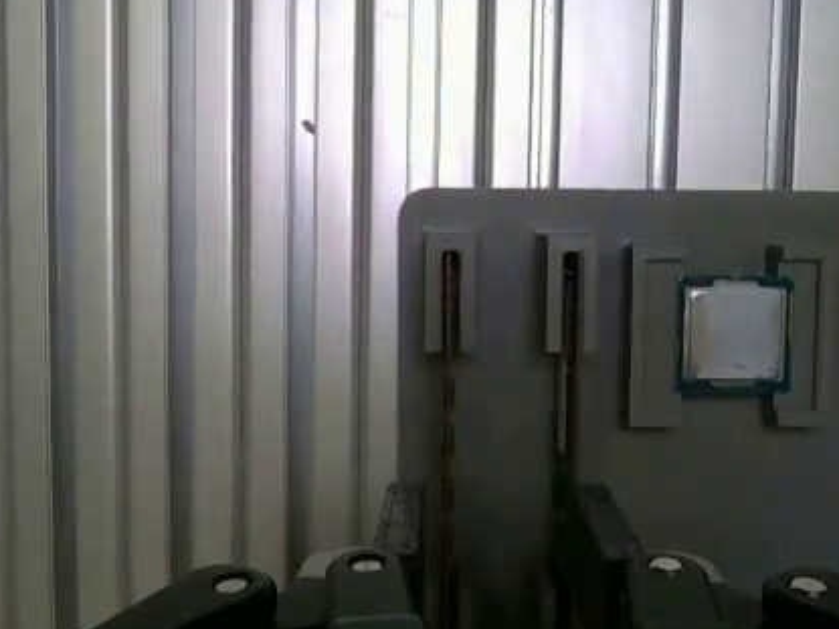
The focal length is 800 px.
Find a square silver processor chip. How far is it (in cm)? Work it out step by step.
Pixel: (736, 316)
Edge pixels: (734, 280), (734, 389)
Apparent span = 389 - 280 = 109 px
Actual span ≈ 3.4 cm
Distance from the camera = focal length × actual span / apparent span = 800 × 3.4 / 109 = 25.0 cm
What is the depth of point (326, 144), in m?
0.262
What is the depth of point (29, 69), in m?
0.258
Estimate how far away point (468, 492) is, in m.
0.262
